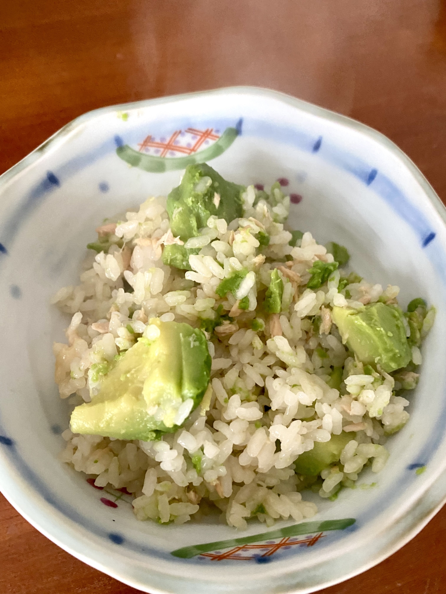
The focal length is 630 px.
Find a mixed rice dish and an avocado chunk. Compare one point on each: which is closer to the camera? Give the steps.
Mixed rice dish: pixel (230, 360), depth ≈ 20.5 cm
Avocado chunk: pixel (150, 386), depth ≈ 17.4 cm
Compare the depths: 17.4 < 20.5
Closer to the camera: avocado chunk
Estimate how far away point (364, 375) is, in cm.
19.5
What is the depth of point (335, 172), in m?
0.236
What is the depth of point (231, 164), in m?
0.248
